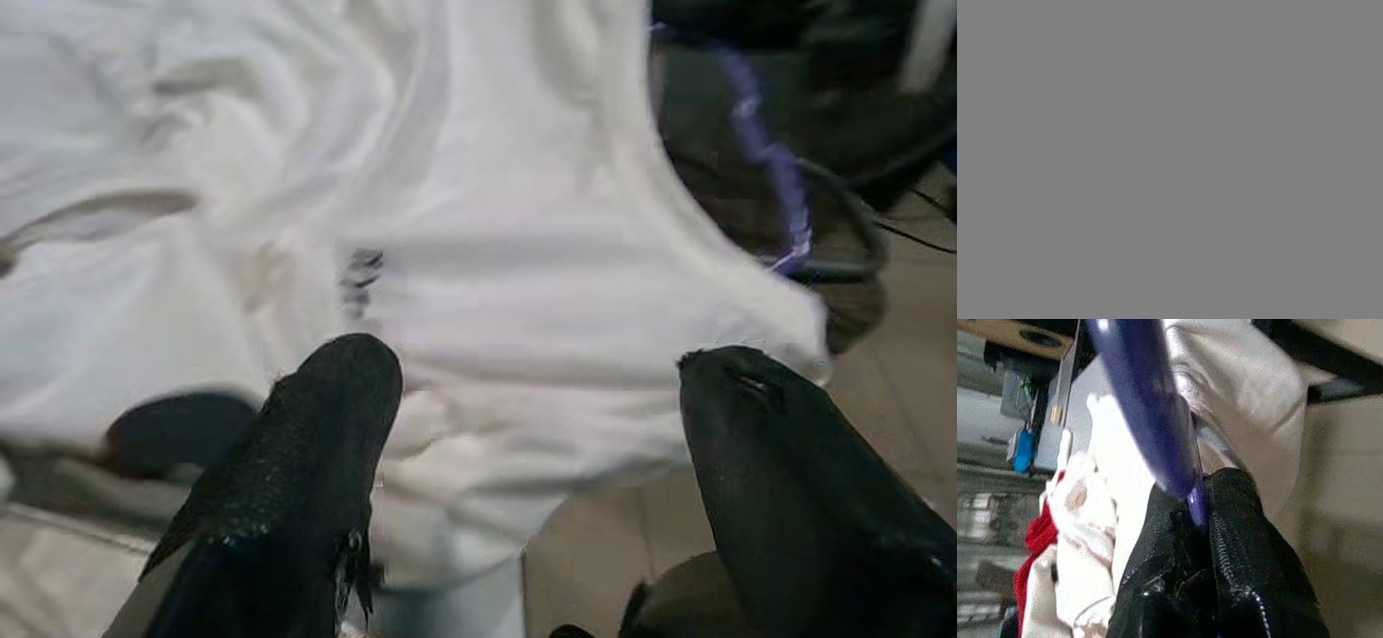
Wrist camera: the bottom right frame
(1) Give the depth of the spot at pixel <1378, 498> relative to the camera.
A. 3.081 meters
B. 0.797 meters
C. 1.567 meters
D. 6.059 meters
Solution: B.
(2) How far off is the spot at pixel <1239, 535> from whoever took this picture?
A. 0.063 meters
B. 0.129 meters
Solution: A.
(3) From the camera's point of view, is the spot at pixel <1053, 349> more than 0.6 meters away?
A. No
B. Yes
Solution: B.
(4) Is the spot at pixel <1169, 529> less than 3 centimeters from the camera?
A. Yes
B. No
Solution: B.
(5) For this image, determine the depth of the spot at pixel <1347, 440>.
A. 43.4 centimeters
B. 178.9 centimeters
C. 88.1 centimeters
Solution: C.
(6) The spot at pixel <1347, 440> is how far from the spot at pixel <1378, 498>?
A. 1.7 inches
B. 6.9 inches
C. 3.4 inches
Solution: B.
